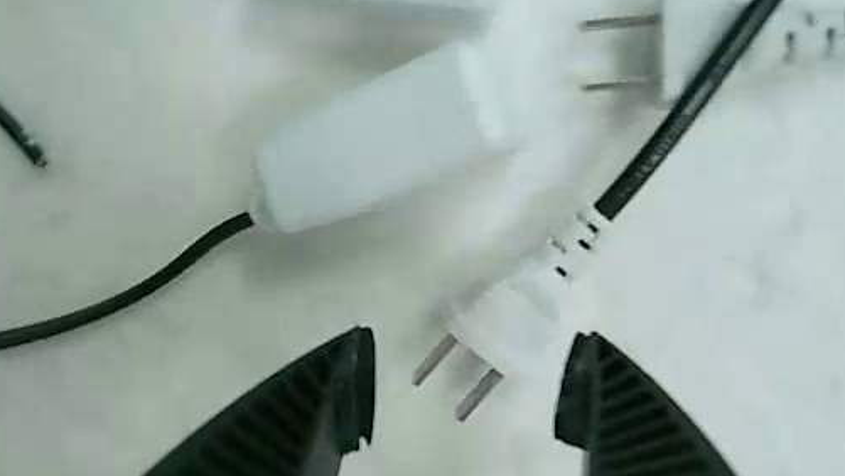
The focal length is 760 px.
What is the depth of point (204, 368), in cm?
18.2
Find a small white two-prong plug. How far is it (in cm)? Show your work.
Pixel: (515, 318)
Opposite edges: (495, 282), (548, 352)
Span in the image = sqrt((548 - 495)**2 + (352 - 282)**2) = 88 px
Real span ~ 1.9 cm
Depth = focal length * real span / span in the image = 760 * 1.9 / 88 = 16.4 cm
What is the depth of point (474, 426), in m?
0.175
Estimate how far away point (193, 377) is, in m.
0.183
